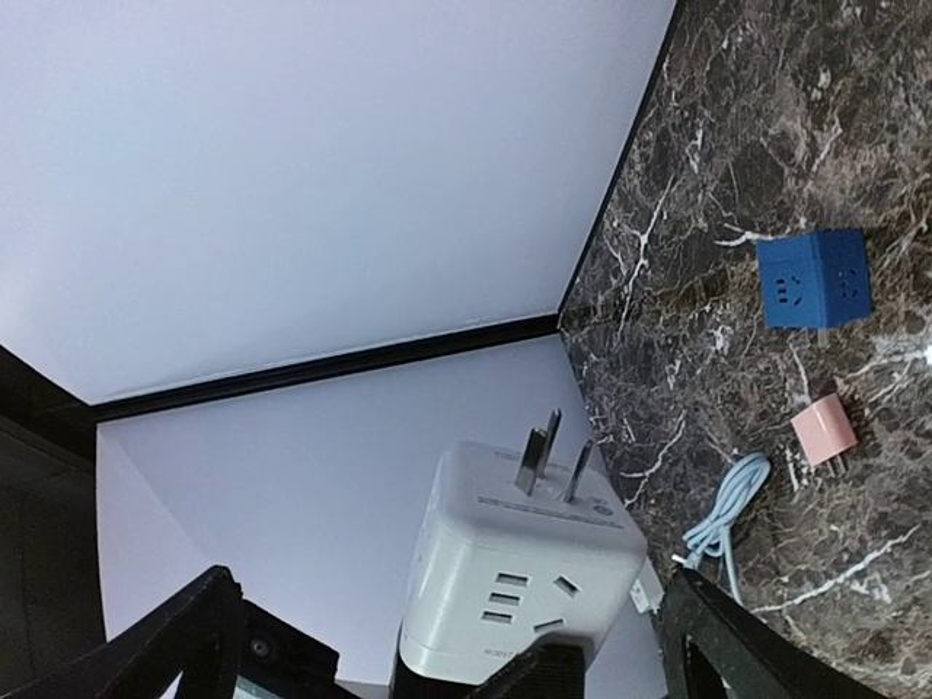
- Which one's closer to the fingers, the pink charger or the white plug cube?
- The white plug cube.
